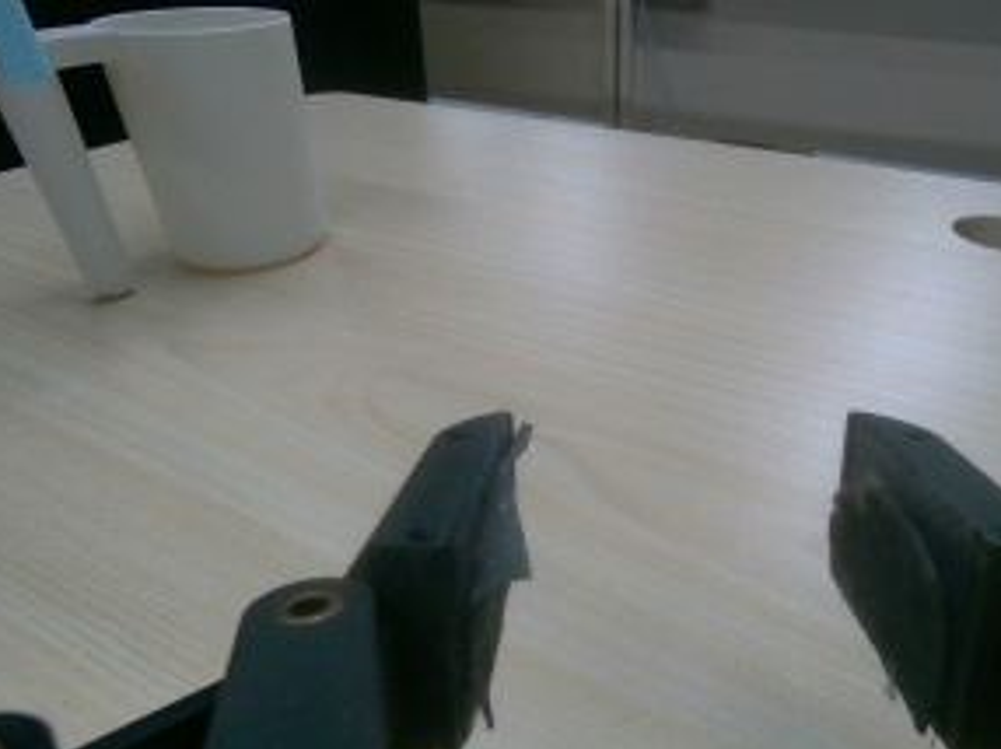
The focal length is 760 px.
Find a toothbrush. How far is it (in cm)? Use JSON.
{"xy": [8, 54], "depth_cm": 21.5}
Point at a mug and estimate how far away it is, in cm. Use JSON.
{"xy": [197, 61], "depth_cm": 28.7}
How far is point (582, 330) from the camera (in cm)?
29.6
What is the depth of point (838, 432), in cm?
24.1
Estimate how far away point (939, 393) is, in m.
0.258
